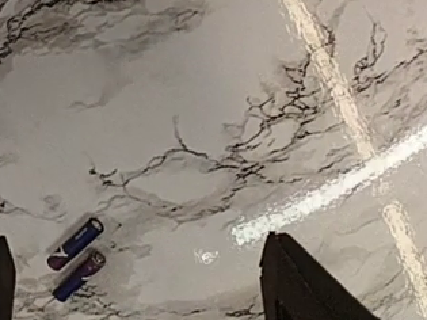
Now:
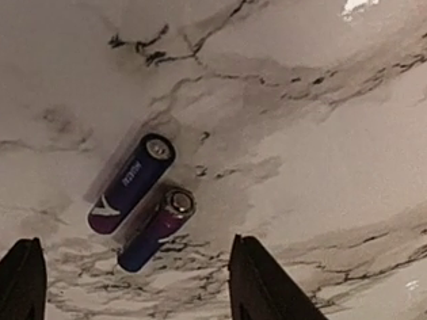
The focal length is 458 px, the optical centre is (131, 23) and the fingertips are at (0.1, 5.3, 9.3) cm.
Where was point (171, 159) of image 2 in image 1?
[101, 232]
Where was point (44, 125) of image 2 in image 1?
[43, 203]
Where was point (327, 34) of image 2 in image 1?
[180, 189]
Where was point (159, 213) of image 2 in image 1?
[86, 262]
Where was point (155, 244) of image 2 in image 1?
[79, 281]
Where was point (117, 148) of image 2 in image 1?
[74, 223]
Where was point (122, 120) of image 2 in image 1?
[83, 209]
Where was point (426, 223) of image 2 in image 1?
[228, 307]
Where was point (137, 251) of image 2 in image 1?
[68, 284]
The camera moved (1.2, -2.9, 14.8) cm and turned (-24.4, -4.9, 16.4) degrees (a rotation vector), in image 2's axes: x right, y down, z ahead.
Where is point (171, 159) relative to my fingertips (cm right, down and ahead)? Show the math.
Same point in image 1: (101, 232)
Lens distortion: too large to triangulate
Depth by eye ≈ 11.6 cm
Right of the camera ≈ 1.0 cm
Down from the camera ≈ 3.6 cm
Offset = (right, down, depth) − fingertips = (1.0, 3.6, 11.6) − (0.1, 5.3, 9.3) = (0.9, -1.7, 2.3) cm
Is that point where the fingertips would close? no
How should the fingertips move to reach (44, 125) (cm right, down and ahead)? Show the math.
Same point in image 1: (43, 203)
Lens distortion: too large to triangulate
Depth by eye ≈ 12.9 cm
Right of the camera = (x − centre x) × depth ÷ focal length = (44 − 131) × 12.9 ÷ 458 = -2.5 cm
Down from the camera = (y − centre y) × depth ÷ focal length = (125 − 23) × 12.9 ÷ 458 = 2.9 cm
Offset = (right, down, depth) − fingertips = (-2.5, 2.9, 12.9) − (0.1, 5.3, 9.3) = (-2.6, -2.4, 3.6) cm
Is that point where the fingertips would close? no
